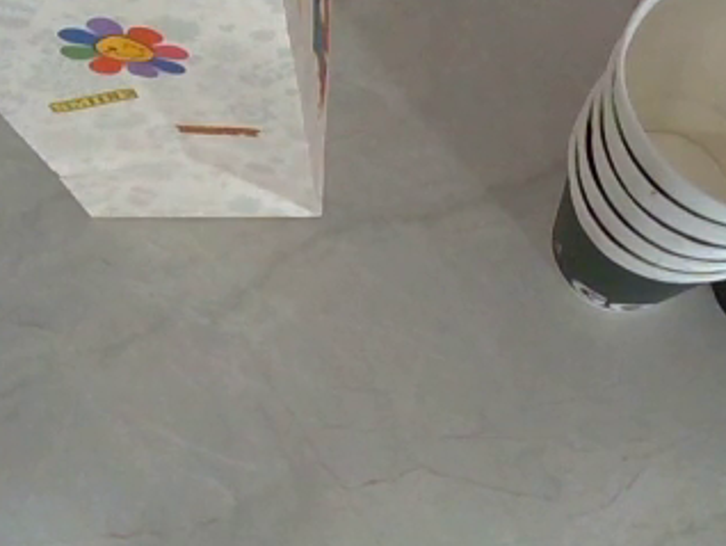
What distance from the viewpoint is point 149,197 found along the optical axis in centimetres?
41.5

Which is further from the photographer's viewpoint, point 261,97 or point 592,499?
point 592,499

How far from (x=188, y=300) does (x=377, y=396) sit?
0.326ft

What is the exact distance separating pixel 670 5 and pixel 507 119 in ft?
0.57

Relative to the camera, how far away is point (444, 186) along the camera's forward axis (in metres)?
0.44

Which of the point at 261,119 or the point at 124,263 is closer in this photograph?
the point at 261,119

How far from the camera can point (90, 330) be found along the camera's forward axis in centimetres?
42.4

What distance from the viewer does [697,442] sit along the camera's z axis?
1.323 ft

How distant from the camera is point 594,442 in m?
0.40

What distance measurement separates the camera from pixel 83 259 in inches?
17.04

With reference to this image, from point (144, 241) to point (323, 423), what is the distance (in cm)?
12.2

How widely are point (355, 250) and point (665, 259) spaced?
0.17 meters

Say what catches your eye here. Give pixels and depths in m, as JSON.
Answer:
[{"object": "white paper bag", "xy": [144, 21], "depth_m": 0.270}]

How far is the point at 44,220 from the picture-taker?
43.9 cm

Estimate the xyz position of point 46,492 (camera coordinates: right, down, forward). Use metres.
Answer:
(-0.137, 0.095, 0.404)

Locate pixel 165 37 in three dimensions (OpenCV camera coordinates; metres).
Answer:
(-0.061, -0.073, 0.279)

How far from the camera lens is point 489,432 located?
1.335 feet
